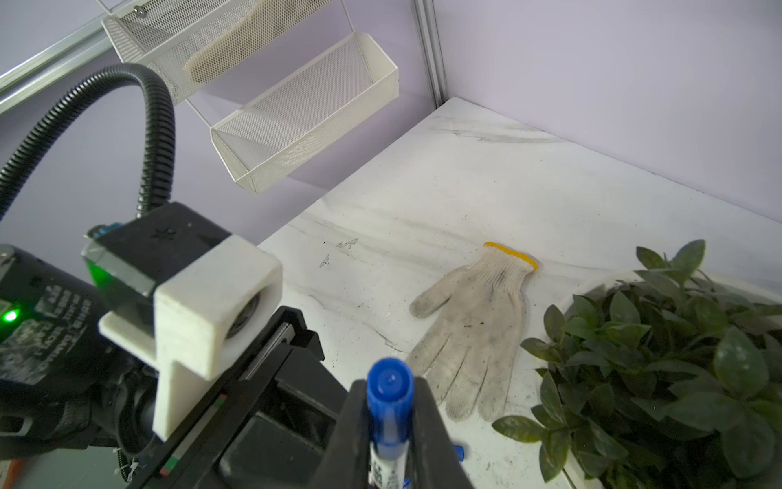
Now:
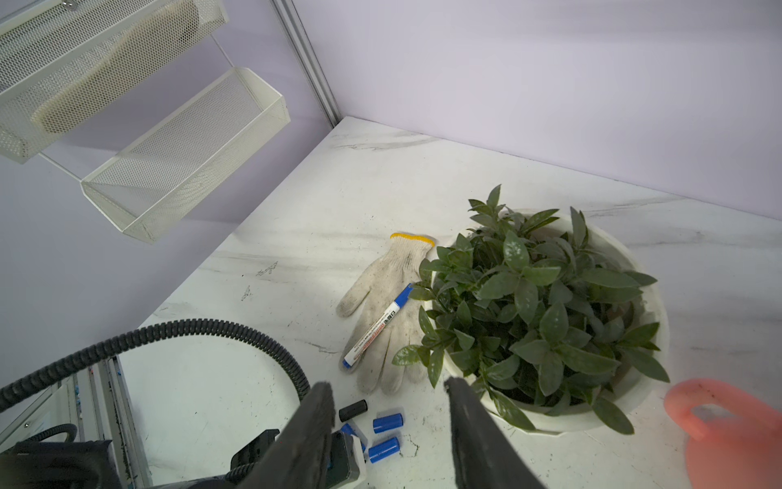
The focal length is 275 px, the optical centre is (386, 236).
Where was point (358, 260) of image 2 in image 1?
[441, 260]
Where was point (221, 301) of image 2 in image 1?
[302, 262]
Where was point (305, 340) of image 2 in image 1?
[373, 327]
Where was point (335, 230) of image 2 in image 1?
[422, 221]
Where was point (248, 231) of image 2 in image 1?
[335, 200]
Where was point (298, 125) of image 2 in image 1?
[402, 100]
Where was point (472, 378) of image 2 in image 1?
[594, 482]
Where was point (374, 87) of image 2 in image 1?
[497, 68]
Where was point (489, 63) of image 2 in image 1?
[679, 54]
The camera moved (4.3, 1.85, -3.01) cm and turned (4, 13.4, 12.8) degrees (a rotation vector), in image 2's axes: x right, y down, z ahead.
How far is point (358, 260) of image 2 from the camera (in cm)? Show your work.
Match in image 1: (441, 260)
Lens distortion: small
With the camera's turn undone = (441, 260) rotated by (-4, -13.4, -12.8) degrees = (383, 273)
Shift in x = 383 - 358 = 25 px
Pixels from centre = 383 - 386 = -3 px
Depth = (focal length * move right - pixels from centre * move ahead) / shift = (275 * 4.3 - (-3) * (-3.01)) / 25 = (1182.5 - 9.03) / 25 = 1173.47 / 25 = 46.9 cm
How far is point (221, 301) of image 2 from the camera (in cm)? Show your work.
Match in image 1: (302, 262)
Lens distortion: small
With the camera's turn undone = (302, 262) rotated by (-4, -13.4, -12.8) degrees = (235, 313)
Shift in x = 235 - 221 = 14 px
Pixels from centre = 235 - 386 = -151 px
Depth = (focal length * move right - pixels from centre * move ahead) / shift = (275 * 4.3 - (-151) * (-3.01)) / 14 = (1182.5 - 454.51) / 14 = 727.99 / 14 = 52.0 cm
